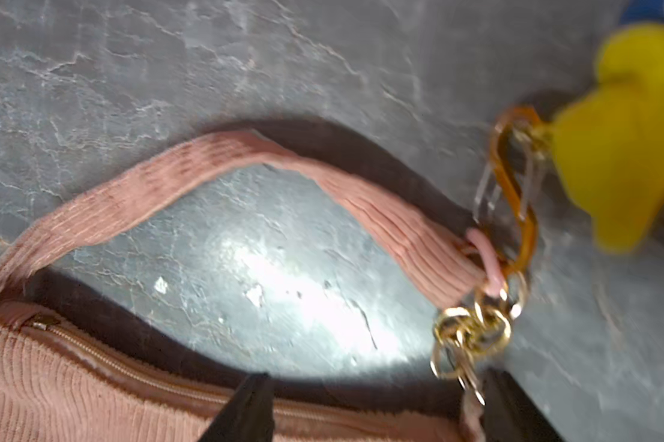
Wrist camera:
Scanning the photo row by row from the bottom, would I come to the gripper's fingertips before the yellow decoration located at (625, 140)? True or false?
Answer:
True.
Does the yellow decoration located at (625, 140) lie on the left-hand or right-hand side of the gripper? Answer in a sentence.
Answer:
Measured against the claw, the yellow decoration located at (625, 140) lies right.
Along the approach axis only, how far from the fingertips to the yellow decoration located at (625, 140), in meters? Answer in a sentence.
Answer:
In the gripper's forward direction, the gap from the tips to the yellow decoration located at (625, 140) measures 0.027 m.
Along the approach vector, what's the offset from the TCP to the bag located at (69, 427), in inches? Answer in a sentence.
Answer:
The bag located at (69, 427) lies ahead of the gripper tips, along the gripper axis, by 2.1 in.
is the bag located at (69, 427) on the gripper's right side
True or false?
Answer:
false
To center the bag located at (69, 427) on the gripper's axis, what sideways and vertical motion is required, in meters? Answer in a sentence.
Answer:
The alignment correction needed for the bag located at (69, 427) in the gripper frame is 0.140 m left and 0.096 m down.
